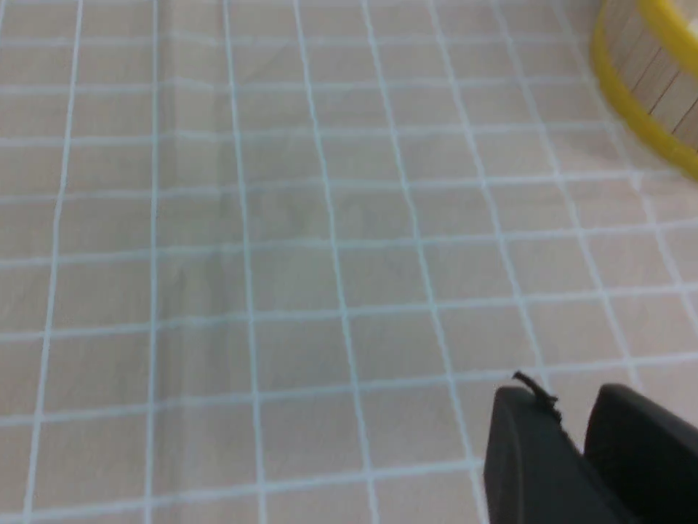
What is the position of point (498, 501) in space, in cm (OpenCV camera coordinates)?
(2.4, 3.9, 10.8)

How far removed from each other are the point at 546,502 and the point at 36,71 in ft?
1.29

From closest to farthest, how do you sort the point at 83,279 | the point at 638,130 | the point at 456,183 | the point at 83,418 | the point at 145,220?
the point at 83,418 < the point at 83,279 < the point at 145,220 < the point at 456,183 < the point at 638,130

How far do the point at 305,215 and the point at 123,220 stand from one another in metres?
0.10

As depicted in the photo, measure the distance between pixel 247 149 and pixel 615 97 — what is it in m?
0.23

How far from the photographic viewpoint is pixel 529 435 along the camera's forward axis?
0.316 ft

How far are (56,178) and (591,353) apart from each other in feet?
0.95

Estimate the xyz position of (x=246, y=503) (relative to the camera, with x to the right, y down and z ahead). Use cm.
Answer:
(-4.2, 9.9, 26.7)

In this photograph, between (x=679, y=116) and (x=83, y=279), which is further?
(x=679, y=116)

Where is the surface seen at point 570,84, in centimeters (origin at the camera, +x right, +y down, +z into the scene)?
(14.3, -11.5, 43.8)

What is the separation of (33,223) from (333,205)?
15.5cm

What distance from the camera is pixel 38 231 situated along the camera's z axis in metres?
0.32

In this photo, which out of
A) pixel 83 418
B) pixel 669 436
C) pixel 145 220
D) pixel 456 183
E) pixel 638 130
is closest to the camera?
pixel 669 436

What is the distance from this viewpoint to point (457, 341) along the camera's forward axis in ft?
1.06

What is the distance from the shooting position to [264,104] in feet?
1.29

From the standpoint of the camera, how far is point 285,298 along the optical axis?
12.70 inches

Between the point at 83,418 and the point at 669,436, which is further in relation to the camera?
the point at 83,418

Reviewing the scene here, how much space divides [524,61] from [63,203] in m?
0.30

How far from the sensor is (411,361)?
0.31m

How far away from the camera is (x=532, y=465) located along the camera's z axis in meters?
0.09

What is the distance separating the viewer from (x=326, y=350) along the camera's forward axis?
310 millimetres

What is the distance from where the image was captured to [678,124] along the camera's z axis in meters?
0.40

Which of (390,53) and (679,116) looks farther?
(390,53)
